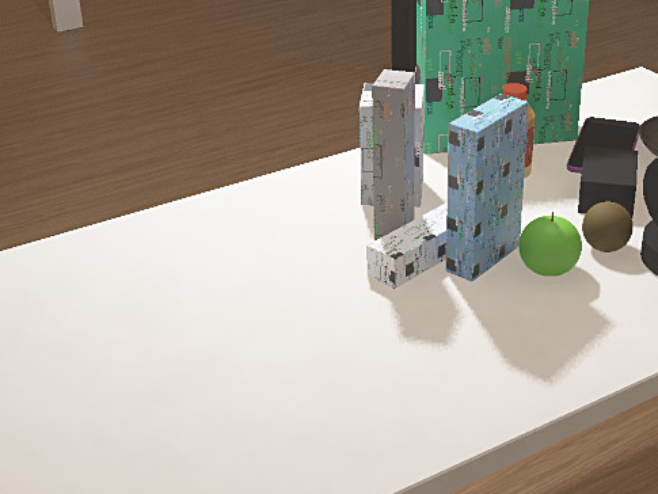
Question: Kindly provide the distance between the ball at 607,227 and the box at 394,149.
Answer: 0.8 feet.

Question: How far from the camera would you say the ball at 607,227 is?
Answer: 4.2 feet.

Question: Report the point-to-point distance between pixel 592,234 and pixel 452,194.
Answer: 0.6 feet.

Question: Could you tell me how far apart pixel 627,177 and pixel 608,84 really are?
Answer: 1.2 feet.

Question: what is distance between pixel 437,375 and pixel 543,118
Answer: 1.7 feet.

